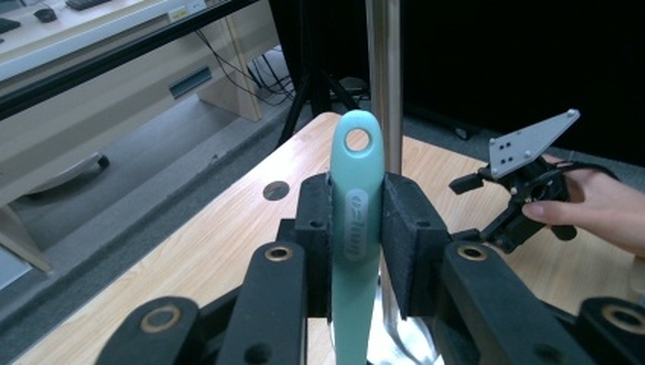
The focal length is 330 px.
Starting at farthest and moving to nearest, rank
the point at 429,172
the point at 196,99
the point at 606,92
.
1. the point at 196,99
2. the point at 606,92
3. the point at 429,172

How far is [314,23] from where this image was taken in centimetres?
120.2

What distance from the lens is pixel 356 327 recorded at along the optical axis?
13.9 cm

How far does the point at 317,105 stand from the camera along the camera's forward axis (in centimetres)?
162.1

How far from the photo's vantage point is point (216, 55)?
1.562m

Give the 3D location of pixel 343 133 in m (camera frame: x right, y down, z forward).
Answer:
(0.006, -0.015, 0.100)

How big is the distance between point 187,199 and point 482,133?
4.761 ft

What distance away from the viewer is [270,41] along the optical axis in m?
1.752

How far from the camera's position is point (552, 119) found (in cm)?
32.3

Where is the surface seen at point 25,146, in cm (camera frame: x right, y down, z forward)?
(-103.7, -12.6, 114.1)

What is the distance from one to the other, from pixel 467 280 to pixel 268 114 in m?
1.995

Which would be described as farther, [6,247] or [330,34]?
[330,34]

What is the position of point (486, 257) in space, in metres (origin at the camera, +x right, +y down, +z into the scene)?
(0.034, 0.016, 0.068)

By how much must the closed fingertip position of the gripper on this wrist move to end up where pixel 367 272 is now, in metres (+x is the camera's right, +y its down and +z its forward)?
(0.007, 0.026, 0.008)

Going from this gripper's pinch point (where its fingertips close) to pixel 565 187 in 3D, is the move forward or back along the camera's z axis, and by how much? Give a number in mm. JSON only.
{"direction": "forward", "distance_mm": 230}

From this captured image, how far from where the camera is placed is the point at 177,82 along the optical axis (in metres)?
1.482

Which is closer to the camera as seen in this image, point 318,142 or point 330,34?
point 318,142

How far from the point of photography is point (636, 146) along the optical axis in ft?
3.883

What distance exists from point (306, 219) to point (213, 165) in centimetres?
171.3

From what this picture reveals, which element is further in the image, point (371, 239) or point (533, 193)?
point (533, 193)

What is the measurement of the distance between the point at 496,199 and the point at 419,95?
4.094 feet

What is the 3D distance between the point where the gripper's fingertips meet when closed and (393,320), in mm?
321

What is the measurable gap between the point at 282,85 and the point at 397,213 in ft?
7.185

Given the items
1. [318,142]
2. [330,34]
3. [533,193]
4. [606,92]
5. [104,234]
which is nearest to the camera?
[533,193]

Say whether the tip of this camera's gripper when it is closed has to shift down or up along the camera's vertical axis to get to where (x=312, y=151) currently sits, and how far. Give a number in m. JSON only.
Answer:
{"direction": "up", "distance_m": 0.071}

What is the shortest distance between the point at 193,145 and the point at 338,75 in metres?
0.917

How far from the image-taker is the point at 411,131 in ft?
5.663
